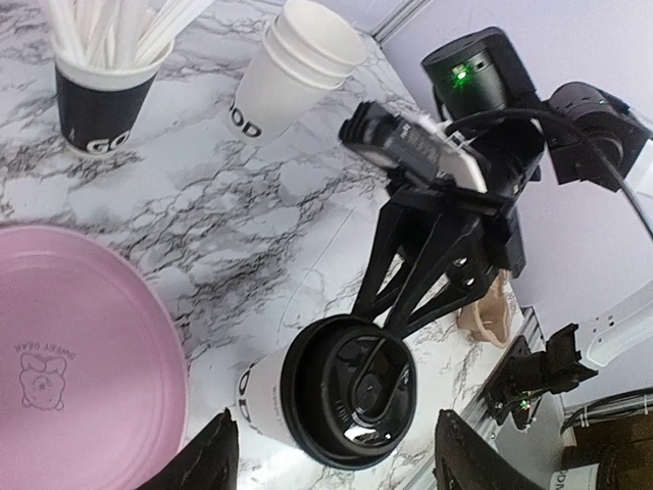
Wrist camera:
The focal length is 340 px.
gripper advance to level with the cup located at x=337, y=394 (metres) ... 0.049
the cup located at x=337, y=394 offset left or right (metres; positive means right) ... 0.001
